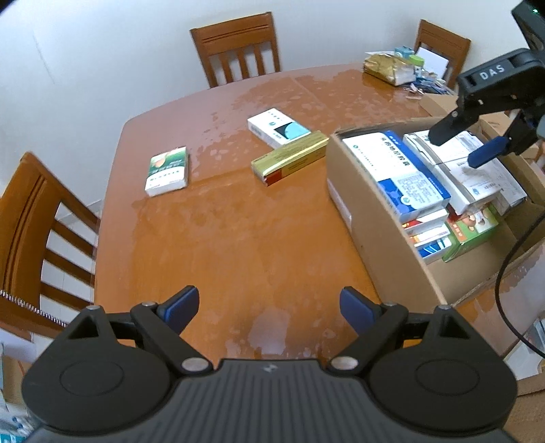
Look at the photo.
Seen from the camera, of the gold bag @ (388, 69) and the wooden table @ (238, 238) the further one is the gold bag.
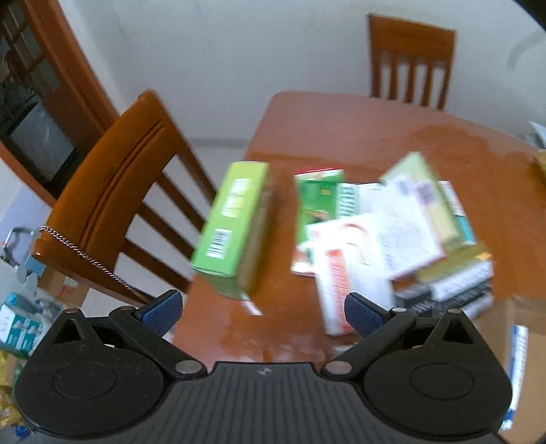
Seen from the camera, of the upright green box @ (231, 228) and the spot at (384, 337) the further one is the upright green box @ (231, 228).
